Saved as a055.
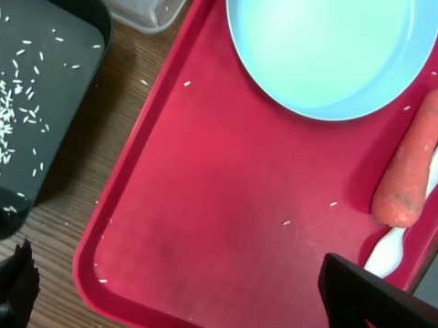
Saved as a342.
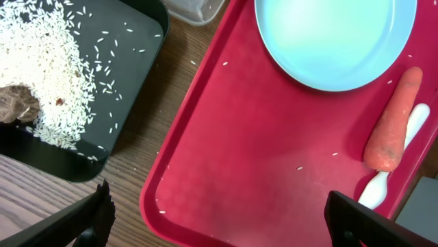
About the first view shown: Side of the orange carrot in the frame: right.
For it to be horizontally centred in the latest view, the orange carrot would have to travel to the left.
